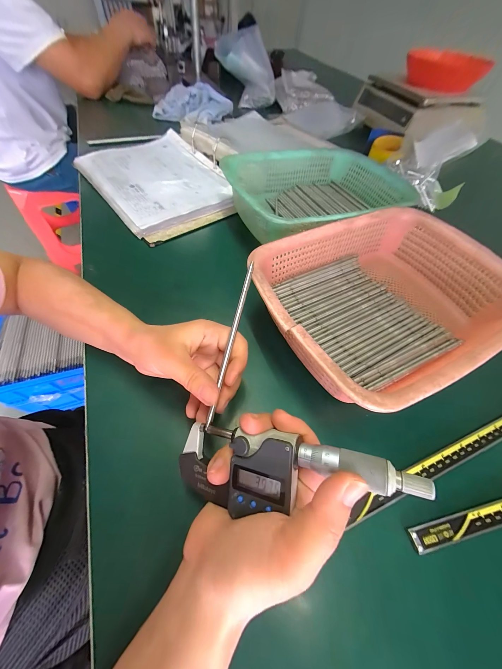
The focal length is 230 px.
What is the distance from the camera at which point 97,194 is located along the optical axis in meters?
0.436

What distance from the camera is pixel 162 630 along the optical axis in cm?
12.0

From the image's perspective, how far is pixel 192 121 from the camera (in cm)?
58.6

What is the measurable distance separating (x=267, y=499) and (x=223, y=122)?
0.813m

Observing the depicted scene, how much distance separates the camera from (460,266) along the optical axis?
312 millimetres

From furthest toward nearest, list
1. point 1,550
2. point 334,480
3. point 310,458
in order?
point 1,550 → point 310,458 → point 334,480

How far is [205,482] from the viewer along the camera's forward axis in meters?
0.172

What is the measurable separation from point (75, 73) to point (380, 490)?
106.0cm

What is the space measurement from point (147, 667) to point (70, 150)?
1.240m

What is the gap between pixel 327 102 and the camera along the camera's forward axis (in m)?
0.695

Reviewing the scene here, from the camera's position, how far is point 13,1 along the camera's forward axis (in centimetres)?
49.9

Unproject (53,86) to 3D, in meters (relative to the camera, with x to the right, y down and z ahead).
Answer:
(-0.640, -0.802, 0.745)

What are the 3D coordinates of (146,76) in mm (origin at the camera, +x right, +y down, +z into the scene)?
(-334, -824, 735)

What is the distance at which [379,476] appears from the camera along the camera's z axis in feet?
0.401

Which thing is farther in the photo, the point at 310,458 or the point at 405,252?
the point at 405,252

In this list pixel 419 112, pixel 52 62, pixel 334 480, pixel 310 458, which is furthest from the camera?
pixel 52 62

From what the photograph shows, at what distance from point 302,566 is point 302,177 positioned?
1.851 feet

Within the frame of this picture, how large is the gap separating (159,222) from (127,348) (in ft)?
0.876

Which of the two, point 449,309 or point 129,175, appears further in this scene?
point 129,175

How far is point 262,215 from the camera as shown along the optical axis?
30.3cm

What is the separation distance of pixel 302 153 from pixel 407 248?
0.890 feet

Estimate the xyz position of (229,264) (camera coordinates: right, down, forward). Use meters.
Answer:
(-0.036, -0.118, 0.391)

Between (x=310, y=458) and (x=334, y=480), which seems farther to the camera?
(x=310, y=458)
